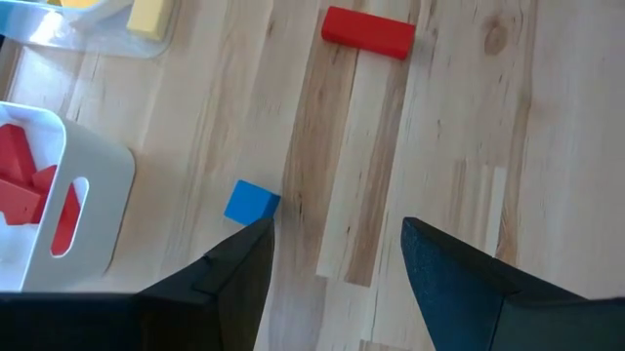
**Question:** To line the small blue cube at x=252, y=204 up horizontally with the red block at x=22, y=199 in the image, which way should it slide, right or left?
**Answer:** left

**Question:** Which way does the red block at x=22, y=199 slide in the picture if it's pulled toward the small blue cube at x=252, y=204, left or right?
**Answer:** right

